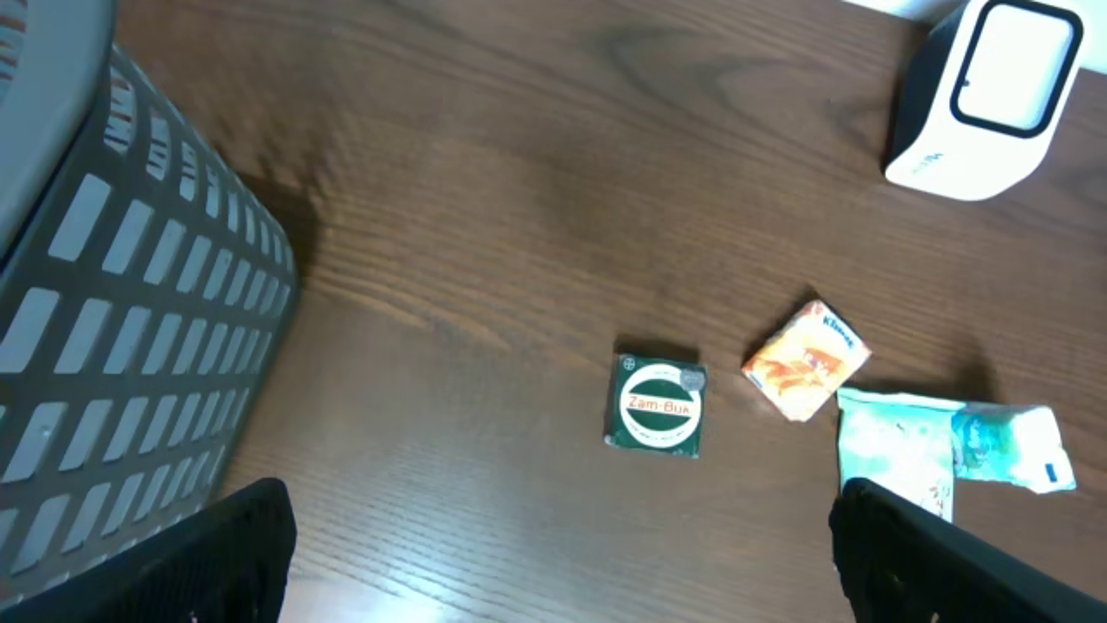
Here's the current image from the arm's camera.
Q1. From this view, does the orange packet at (813, 355) appear wider than 4 cm?
[A] No [B] Yes
A1. B

Q2. Seen from the camera, does the grey basket at (147, 270) have to move closer or farther to get over to the orange packet at (813, 355)?
[A] farther [B] closer
A2. A

Q3. Is the grey basket at (147, 270) positioned on the right or on the left of the green packet at (917, 440), as seen in the image?
[A] left [B] right
A3. A

Q4. In this photo, with respect to the grey basket at (147, 270), does the orange packet at (813, 355) appear left or right?
[A] right [B] left
A4. A

Q5. depth check: moving the grey basket at (147, 270) to the green packet at (917, 440), does it go closer to the camera or farther from it?
[A] closer [B] farther
A5. B

Q6. Measured from the green packet at (917, 440), is the grey basket at (147, 270) up or down in the camera frame?
[A] down [B] up
A6. B

